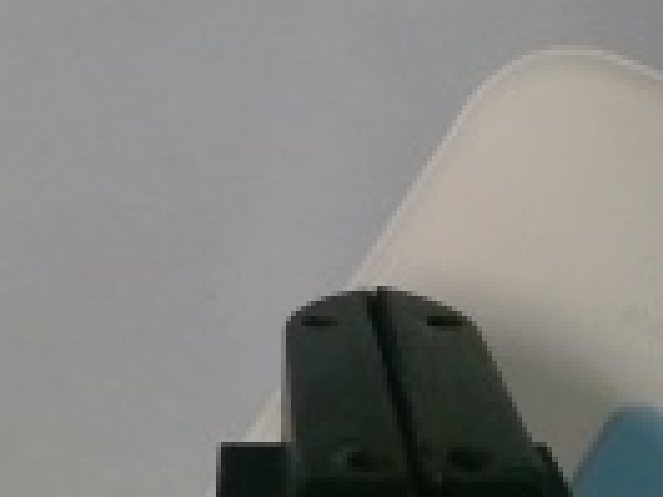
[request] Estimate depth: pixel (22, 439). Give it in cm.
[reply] 15.4 cm
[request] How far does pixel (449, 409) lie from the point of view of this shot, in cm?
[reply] 8.1 cm
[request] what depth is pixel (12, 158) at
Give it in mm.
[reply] 172 mm
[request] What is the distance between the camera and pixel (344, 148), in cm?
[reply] 15.7 cm
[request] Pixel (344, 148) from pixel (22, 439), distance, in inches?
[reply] 2.5 in
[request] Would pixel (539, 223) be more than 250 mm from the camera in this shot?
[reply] No
